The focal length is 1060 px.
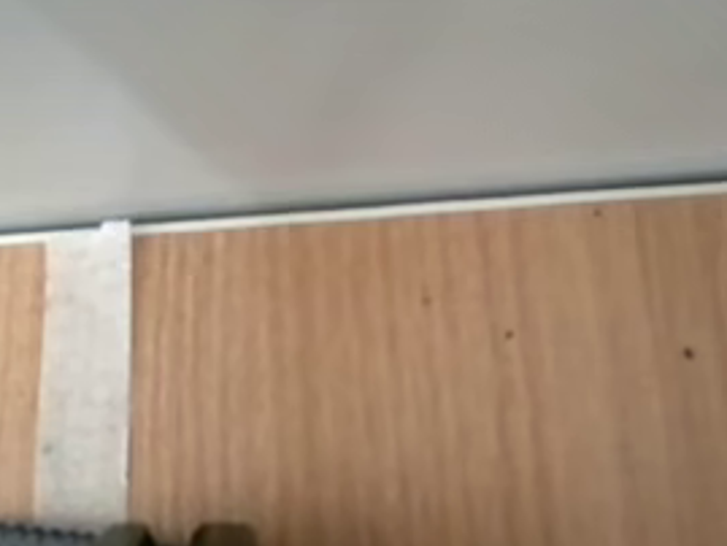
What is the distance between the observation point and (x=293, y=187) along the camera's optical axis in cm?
12.6

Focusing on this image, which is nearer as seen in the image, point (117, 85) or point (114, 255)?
point (117, 85)

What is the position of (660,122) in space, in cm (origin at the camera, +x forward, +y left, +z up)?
(11.6, -3.2, 1.6)

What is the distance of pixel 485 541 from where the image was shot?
0.12 meters

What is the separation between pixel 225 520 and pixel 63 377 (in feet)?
0.09

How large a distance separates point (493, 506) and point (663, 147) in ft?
0.15

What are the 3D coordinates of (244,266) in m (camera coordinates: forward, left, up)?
(0.125, 0.014, 0.001)

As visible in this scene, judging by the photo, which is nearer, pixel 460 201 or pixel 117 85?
pixel 117 85

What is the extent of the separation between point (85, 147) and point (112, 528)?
0.04 m

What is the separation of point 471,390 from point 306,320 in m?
0.02

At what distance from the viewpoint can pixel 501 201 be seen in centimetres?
12.5

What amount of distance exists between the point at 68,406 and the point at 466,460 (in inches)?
1.86

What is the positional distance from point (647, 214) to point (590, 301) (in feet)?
0.04

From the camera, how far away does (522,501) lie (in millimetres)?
116

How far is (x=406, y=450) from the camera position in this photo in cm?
11.8

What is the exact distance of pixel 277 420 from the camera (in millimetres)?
121

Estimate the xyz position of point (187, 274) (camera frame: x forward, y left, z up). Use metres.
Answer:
(0.126, 0.021, 0.000)

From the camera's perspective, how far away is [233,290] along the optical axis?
0.12 metres

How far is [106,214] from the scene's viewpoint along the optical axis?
0.429 ft

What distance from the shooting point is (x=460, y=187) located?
0.420 ft
